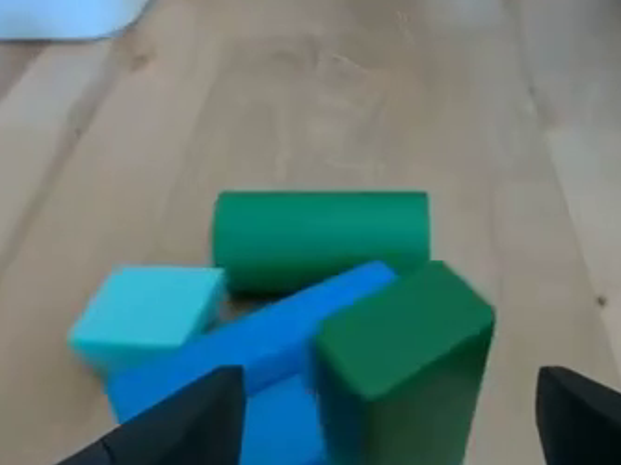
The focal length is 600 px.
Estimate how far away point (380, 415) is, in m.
0.083
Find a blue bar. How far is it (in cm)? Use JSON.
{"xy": [272, 335], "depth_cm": 14.8}
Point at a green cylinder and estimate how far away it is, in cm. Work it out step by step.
Pixel: (320, 237)
Edge pixels: (211, 244), (430, 244)
Size in pixels = 430 - 211 = 219 px
True size ≈ 6.1 cm
Depth = focal length * true size / size in pixels = 600 * 6.1 / 219 = 16.7 cm
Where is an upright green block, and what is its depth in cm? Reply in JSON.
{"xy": [400, 411], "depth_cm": 8.6}
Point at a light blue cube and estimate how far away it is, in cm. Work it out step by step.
Pixel: (147, 313)
Edge pixels: (68, 341), (224, 276)
Size in pixels = sqrt((224 - 68)^2 + (341 - 276)^2) = 169 px
True size ≈ 4.4 cm
Depth = focal length * true size / size in pixels = 600 * 4.4 / 169 = 15.6 cm
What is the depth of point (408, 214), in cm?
16.8
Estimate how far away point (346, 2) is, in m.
0.328
